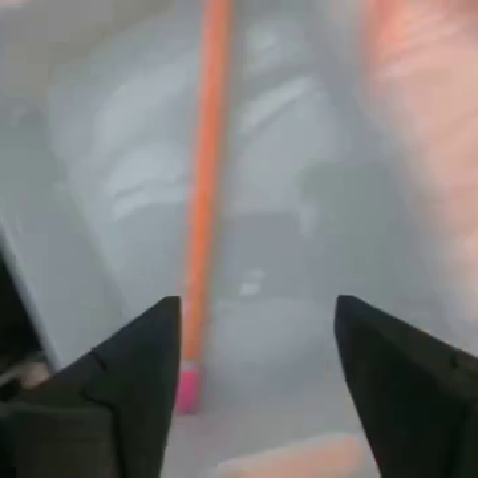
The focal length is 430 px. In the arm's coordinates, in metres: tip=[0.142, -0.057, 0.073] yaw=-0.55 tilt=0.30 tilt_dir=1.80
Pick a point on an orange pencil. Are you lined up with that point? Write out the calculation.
Orange pencil: pixel (215, 47)
Going straight down, the gripper lands at: (285, 260)
Error right in the image ≈ -0.031 m
Error up in the image ≈ 0.092 m
Image right, in the arm's axes = (cos(yaw), sin(yaw)) = (cos(-0.55), sin(-0.55)) = (0.853, -0.523)
Image up, in the arm's axes = (-sin(yaw), cos(yaw)) = (0.523, 0.853)
Move = error right × image right + error up × image up = -0.031 × (0.853, -0.523) + 0.092 × (0.523, 0.853) = (0.022, 0.095) m
Target = tip + move = (0.142, -0.057) + (0.022, 0.095) = (0.164, 0.038) m
Distance to move = √(0.022² + 0.095²) = 0.098 m
Lined up (within 0.02 m)? 0.098 ≥ 0.02, so no
